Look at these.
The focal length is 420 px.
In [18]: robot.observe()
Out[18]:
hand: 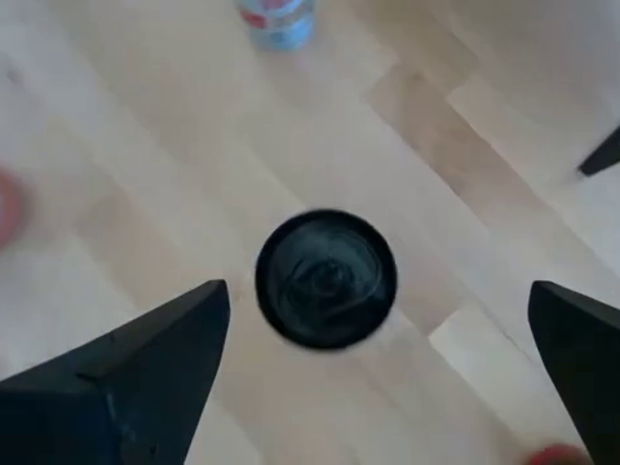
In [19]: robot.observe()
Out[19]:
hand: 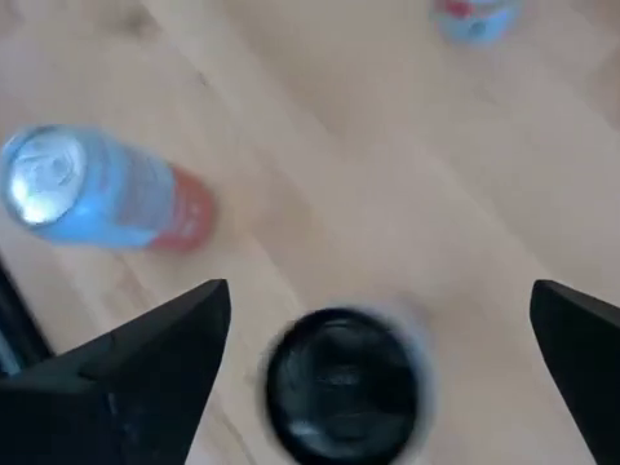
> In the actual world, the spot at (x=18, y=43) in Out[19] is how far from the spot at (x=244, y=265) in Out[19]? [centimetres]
31.0 centimetres
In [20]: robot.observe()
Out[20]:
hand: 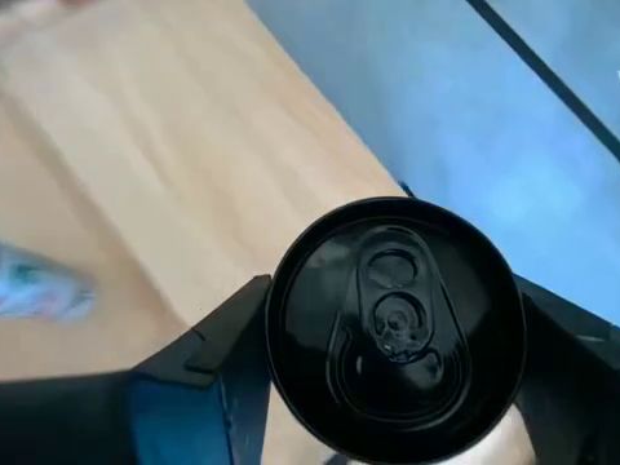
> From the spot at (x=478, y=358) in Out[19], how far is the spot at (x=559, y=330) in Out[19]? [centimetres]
19.3 centimetres
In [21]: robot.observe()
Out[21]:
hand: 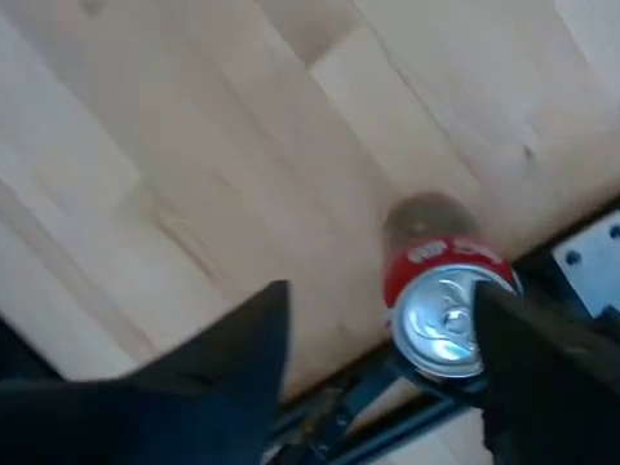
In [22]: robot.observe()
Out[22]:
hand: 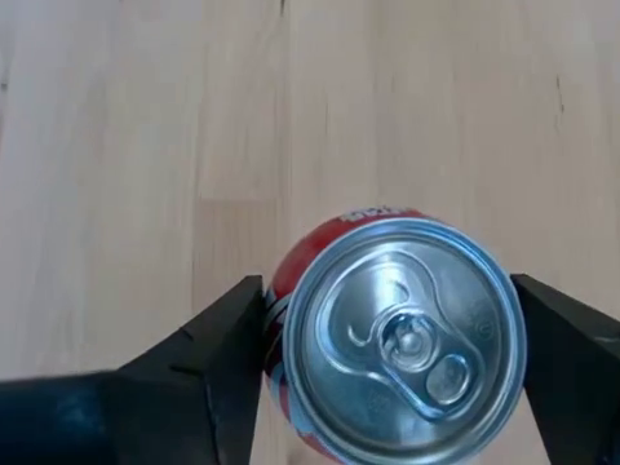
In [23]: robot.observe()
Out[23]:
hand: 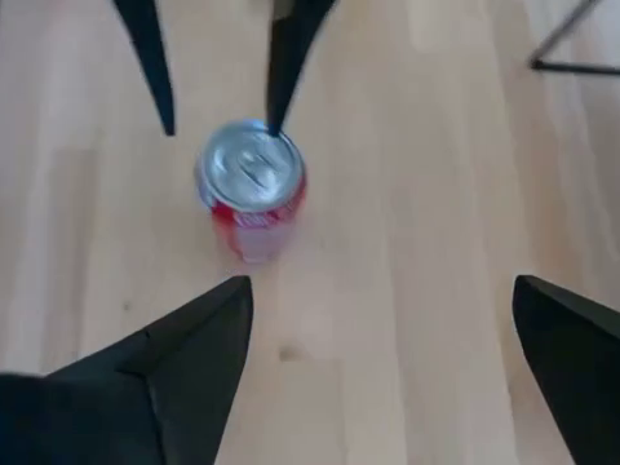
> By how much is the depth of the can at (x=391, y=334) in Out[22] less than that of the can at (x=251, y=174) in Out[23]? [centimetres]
14.4 centimetres
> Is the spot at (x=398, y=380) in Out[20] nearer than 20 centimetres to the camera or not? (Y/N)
Y
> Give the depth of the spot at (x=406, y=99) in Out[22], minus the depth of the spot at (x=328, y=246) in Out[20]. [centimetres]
13.9 centimetres
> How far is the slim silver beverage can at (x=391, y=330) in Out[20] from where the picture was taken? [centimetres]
9.0 centimetres
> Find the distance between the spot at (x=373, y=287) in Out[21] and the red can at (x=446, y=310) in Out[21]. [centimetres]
13.2 centimetres
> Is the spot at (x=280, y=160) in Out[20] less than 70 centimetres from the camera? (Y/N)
Y
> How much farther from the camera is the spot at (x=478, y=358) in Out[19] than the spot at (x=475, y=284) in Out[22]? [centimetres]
17.5 centimetres
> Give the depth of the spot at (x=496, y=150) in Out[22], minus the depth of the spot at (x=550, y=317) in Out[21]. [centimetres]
15.4 centimetres
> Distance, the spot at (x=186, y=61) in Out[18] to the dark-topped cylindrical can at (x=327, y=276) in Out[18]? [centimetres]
20.5 centimetres
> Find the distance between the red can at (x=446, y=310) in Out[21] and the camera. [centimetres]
17.7 centimetres
